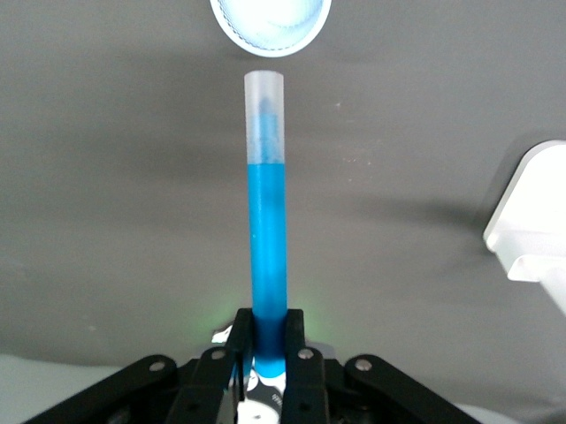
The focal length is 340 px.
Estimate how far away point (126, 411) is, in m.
0.096
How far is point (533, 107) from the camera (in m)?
0.371
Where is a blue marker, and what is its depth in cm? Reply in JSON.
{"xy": [263, 84], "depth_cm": 13.4}
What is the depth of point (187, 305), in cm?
65.2
